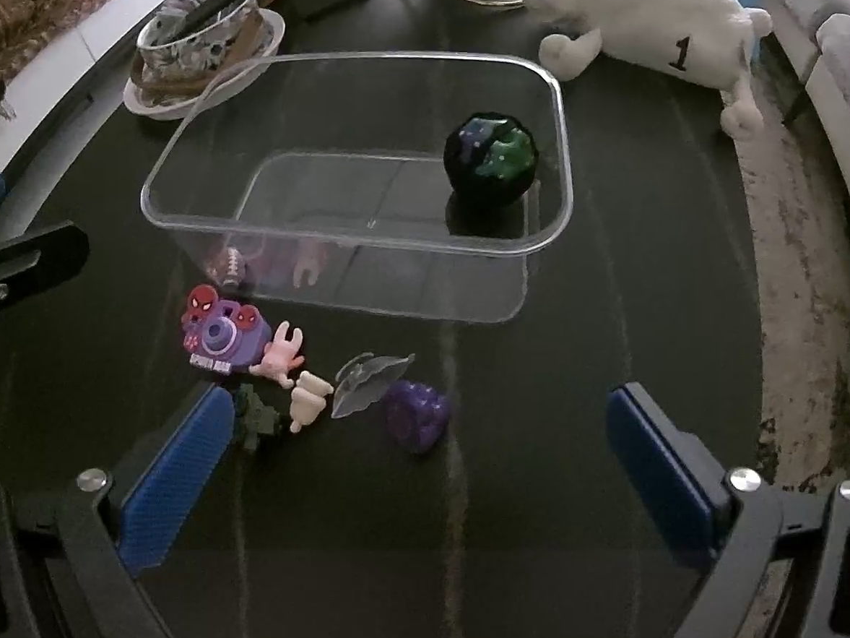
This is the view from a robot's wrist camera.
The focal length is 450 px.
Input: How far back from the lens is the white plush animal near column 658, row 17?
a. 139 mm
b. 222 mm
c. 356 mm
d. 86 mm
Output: c. 356 mm
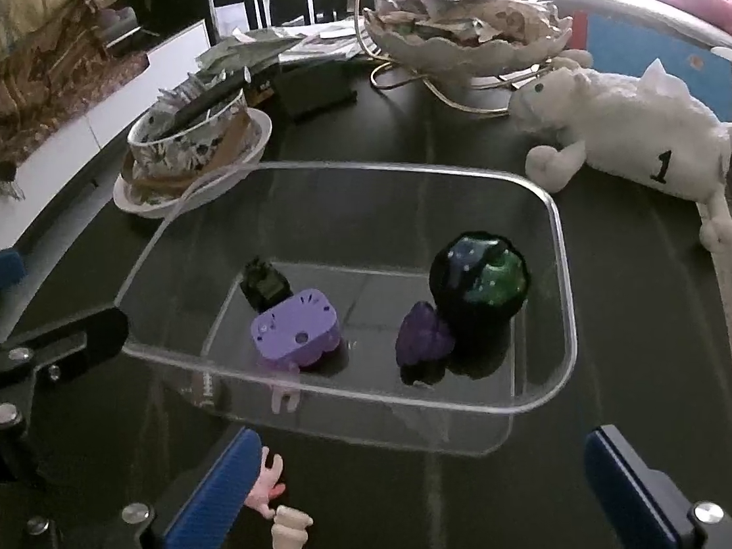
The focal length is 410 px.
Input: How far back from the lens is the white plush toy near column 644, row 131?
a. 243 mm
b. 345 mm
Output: b. 345 mm
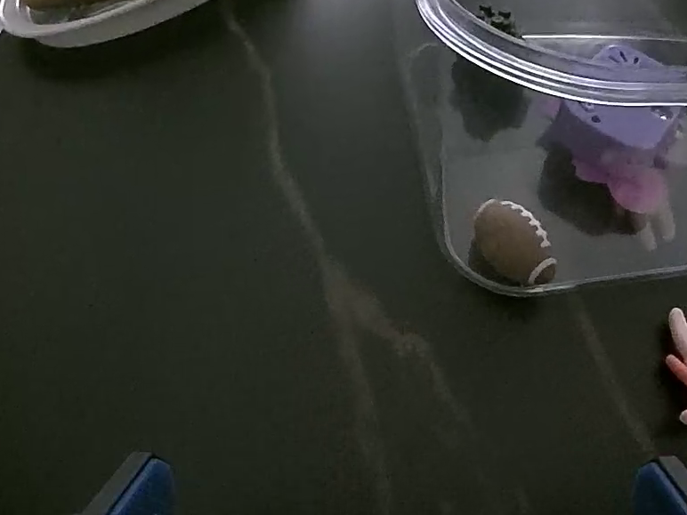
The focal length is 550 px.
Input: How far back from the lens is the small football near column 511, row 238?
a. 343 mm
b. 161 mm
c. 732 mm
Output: b. 161 mm
